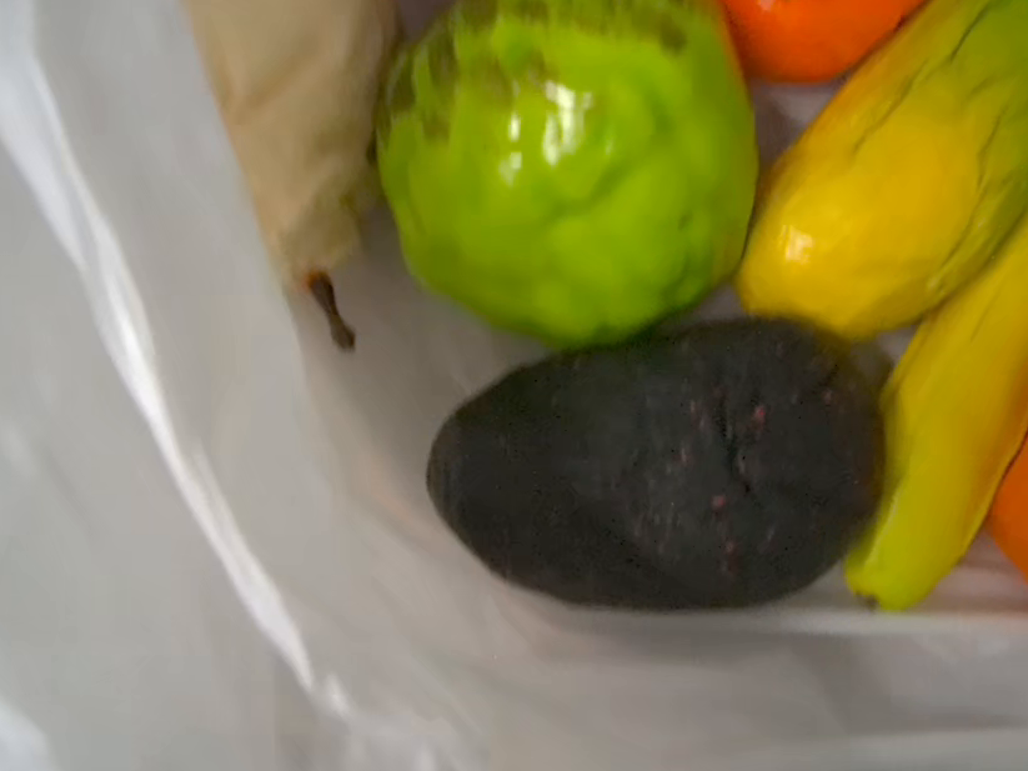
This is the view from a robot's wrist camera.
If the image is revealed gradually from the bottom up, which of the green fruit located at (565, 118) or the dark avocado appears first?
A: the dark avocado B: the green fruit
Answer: A
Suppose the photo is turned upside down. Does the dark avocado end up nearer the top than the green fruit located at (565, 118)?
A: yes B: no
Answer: A
